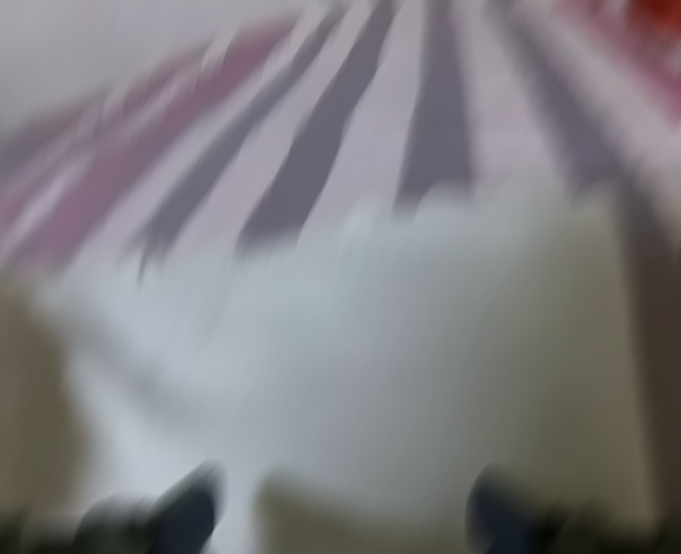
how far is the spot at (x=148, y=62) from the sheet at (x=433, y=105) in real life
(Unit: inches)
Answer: Approx. 37.7 inches
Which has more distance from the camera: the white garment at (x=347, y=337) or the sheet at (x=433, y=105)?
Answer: The sheet
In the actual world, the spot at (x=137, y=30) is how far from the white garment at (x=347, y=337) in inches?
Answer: Approx. 46.4 inches
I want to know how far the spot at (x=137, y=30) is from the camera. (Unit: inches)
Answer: Approx. 43.9 inches
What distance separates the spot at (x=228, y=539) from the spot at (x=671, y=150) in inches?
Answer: Approx. 13.9 inches
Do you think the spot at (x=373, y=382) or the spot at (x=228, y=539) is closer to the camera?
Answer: The spot at (x=228, y=539)
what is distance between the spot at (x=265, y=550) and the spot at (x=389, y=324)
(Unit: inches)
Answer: Approx. 4.4 inches
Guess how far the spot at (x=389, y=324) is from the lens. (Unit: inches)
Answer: Approx. 9.3 inches
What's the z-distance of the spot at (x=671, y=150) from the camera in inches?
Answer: Approx. 12.3 inches
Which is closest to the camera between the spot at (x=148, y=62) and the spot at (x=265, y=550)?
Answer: The spot at (x=265, y=550)
